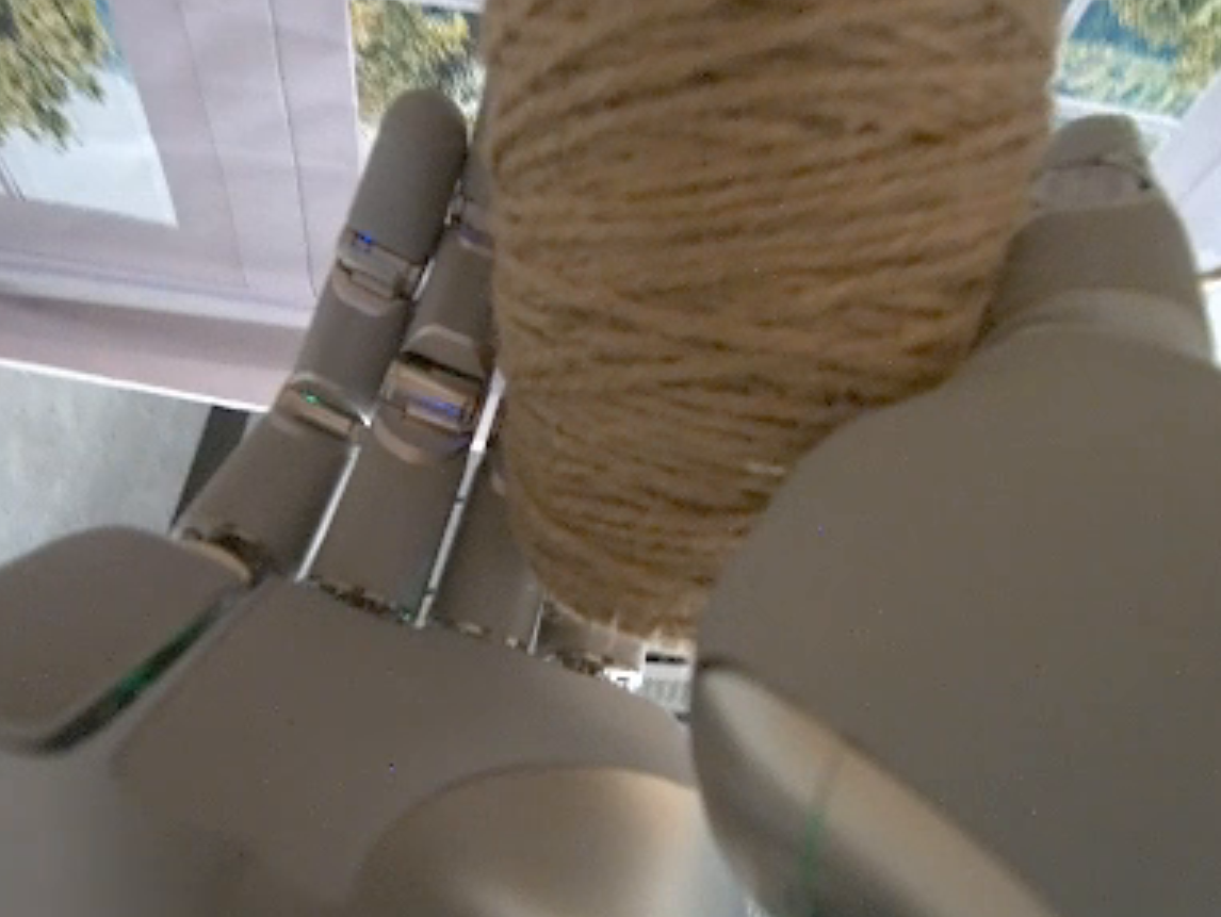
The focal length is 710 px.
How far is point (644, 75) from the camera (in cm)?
6.5
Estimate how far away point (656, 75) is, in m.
0.065
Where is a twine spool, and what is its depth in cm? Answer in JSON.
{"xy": [775, 20], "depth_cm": 6.1}
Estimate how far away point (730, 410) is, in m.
0.072
